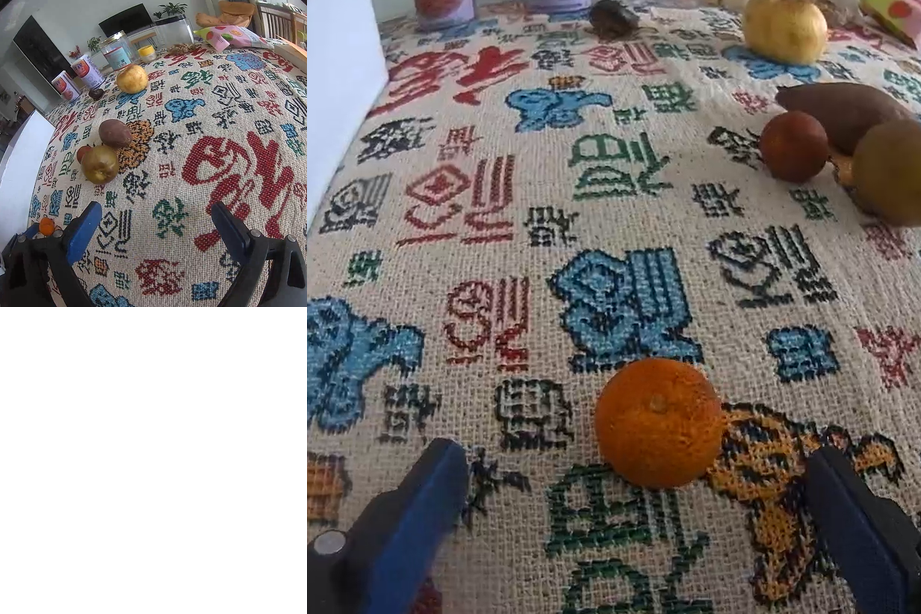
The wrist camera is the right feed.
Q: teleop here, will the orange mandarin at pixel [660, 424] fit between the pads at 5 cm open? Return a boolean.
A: true
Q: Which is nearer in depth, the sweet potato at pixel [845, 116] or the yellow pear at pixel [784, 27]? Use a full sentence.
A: Between the sweet potato at pixel [845, 116] and the yellow pear at pixel [784, 27], the lens is nearest to the sweet potato.
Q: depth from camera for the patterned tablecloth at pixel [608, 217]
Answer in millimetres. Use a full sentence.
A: From the lens, the patterned tablecloth at pixel [608, 217] is about 176 mm away.
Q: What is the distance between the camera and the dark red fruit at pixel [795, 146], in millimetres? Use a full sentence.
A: Seen from the camera, the dark red fruit at pixel [795, 146] lies at a depth of 180 mm.
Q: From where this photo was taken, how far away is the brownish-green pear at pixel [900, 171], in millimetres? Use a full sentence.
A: The brownish-green pear at pixel [900, 171] lies at roughly 157 mm from the camera.
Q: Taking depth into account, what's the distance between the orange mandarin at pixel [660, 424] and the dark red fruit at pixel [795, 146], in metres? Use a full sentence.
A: The Euclidean distance from the orange mandarin at pixel [660, 424] to the dark red fruit at pixel [795, 146] measures 0.140 m.
